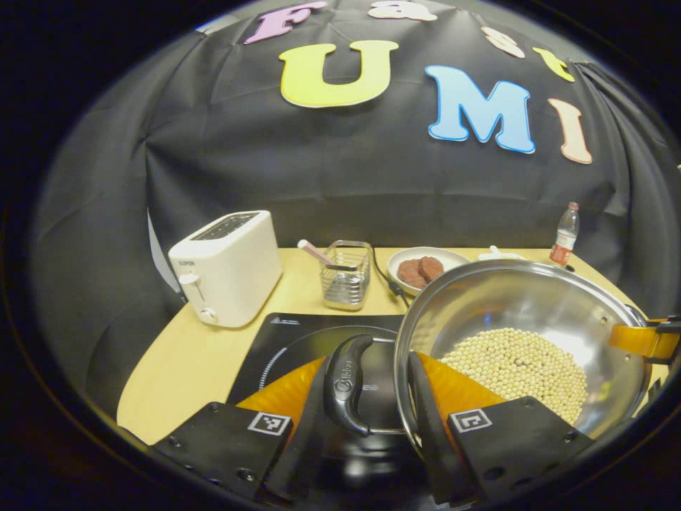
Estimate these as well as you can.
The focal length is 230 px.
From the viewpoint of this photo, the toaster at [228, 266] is 33 centimeters away.
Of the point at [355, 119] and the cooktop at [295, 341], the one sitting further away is the point at [355, 119].
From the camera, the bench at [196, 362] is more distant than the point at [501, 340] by 9 centimeters.
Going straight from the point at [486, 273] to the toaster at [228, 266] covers 37 centimeters.
